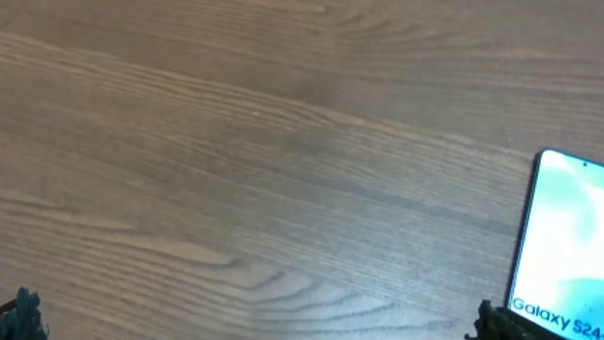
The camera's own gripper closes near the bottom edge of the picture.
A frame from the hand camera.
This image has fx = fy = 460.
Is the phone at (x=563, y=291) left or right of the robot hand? My answer: right.
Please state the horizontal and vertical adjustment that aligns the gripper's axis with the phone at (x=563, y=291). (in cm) You'd move 23.6 cm right and 17.5 cm down.
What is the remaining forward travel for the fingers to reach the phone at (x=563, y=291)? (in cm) About 20.5 cm.
